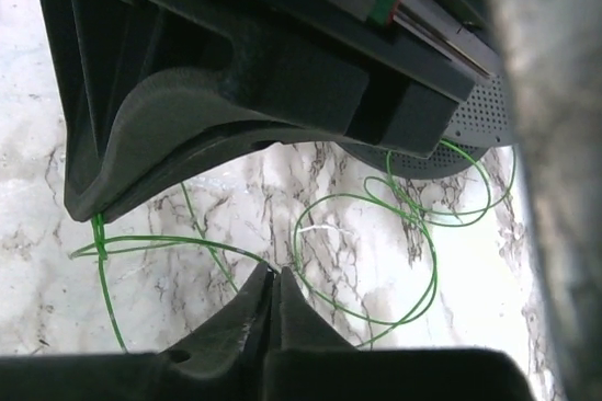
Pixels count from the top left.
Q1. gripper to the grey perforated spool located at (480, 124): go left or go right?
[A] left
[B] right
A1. B

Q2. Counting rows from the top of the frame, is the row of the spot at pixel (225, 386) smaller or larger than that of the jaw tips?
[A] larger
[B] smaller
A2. A

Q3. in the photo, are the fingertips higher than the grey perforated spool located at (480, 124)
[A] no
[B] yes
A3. A

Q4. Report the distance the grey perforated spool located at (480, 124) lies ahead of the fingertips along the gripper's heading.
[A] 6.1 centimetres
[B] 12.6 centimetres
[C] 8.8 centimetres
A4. B

